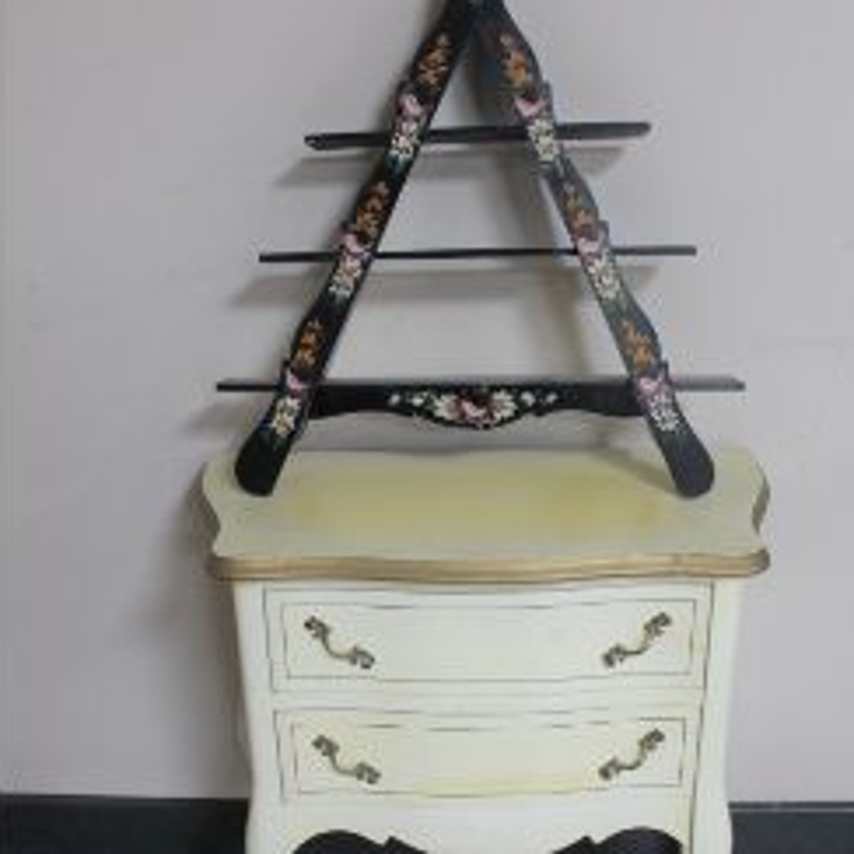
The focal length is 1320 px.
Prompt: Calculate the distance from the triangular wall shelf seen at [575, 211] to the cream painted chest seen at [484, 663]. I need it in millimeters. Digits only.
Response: 514

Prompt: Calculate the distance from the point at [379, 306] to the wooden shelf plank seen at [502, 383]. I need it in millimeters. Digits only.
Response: 265

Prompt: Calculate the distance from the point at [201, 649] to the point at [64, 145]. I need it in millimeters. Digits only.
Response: 693

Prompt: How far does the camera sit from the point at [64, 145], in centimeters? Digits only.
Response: 167.7

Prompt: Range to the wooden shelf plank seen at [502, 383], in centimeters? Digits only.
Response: 150.3

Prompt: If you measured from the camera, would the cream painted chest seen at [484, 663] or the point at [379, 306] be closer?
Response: cream painted chest seen at [484, 663]

